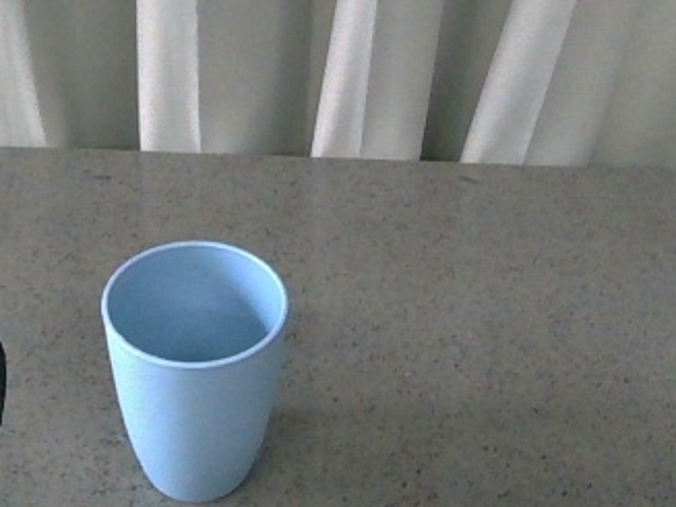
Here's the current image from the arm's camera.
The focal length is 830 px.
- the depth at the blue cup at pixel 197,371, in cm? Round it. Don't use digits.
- thirty-two centimetres
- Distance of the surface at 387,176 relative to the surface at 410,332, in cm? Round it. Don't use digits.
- seventeen centimetres
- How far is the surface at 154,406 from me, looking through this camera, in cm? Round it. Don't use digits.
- thirty-three centimetres
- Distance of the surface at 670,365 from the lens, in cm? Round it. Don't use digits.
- fifty centimetres
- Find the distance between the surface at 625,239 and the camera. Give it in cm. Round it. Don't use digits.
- sixty centimetres
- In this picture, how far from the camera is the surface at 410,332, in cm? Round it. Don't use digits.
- fifty centimetres
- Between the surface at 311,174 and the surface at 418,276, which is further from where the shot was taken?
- the surface at 311,174
